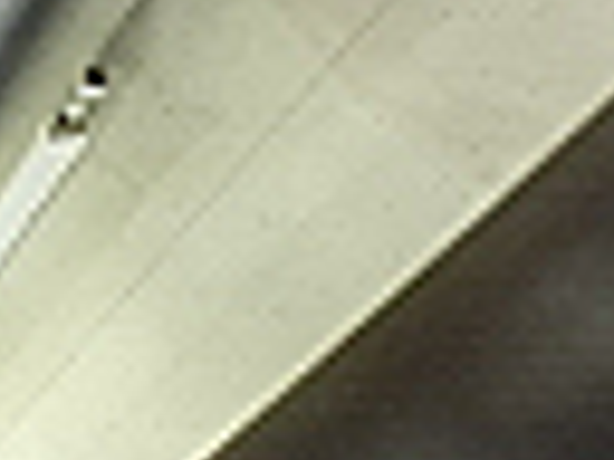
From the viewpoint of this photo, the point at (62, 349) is 93.5 centimeters away.
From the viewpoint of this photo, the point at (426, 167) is 76.7 centimeters away.
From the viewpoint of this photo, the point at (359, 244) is 79.7 centimeters away.
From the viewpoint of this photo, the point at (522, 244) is 18.2 centimeters away.
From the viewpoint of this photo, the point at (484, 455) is 17.4 centimeters away.
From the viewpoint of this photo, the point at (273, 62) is 78.5 centimeters away.
